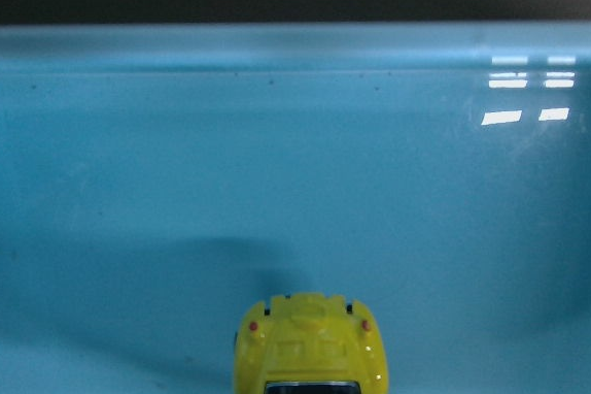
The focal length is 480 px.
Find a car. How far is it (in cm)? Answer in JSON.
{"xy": [310, 381], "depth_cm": 12.2}
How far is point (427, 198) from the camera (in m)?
0.176
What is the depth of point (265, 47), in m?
0.159
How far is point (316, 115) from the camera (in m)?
0.165
